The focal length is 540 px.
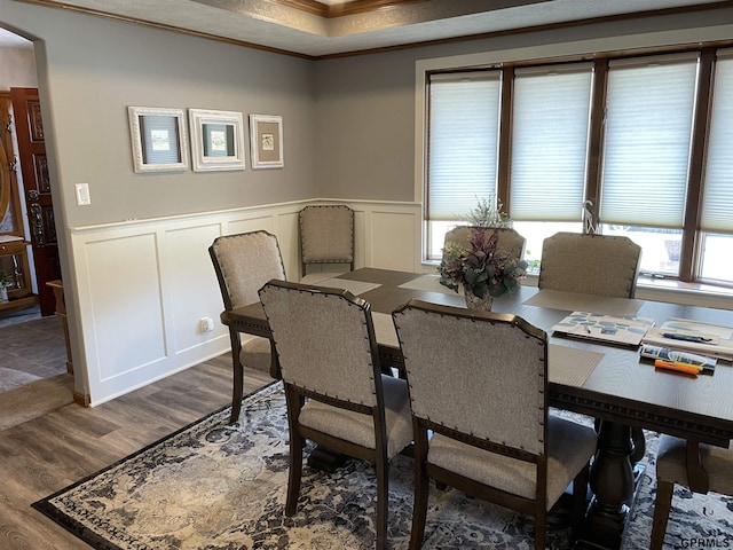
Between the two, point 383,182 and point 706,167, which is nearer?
point 706,167

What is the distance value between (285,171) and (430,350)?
331cm

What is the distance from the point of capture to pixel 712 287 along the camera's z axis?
3.60 meters

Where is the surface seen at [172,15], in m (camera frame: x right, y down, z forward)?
(-1.17, -1.56, 3.26)

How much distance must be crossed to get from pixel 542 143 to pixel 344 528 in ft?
10.1

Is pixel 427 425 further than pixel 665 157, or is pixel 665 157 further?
pixel 665 157

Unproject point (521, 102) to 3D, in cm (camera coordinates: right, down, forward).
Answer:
(116, -129, 406)

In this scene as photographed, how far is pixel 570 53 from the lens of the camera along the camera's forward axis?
12.0ft

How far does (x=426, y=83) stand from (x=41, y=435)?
11.8 ft

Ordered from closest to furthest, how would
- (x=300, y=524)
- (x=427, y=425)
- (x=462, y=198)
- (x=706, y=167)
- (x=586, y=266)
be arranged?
(x=427, y=425)
(x=300, y=524)
(x=586, y=266)
(x=706, y=167)
(x=462, y=198)

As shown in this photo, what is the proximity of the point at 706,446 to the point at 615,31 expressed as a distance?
2.77 metres

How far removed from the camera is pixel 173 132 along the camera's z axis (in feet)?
12.0

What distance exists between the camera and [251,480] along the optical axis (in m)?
2.54

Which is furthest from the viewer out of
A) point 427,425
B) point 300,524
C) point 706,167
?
point 706,167

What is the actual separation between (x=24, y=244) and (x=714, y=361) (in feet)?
19.0

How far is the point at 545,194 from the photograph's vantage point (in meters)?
4.09

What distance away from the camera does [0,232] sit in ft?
17.9

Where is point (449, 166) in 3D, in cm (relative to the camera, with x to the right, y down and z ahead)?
(68, -88, 443)

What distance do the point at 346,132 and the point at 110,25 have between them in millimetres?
2064

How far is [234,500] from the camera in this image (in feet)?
7.85

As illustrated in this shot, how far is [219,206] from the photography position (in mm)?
4066

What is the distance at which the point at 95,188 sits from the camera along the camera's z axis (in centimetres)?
325

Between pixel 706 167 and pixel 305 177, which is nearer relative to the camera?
pixel 706 167
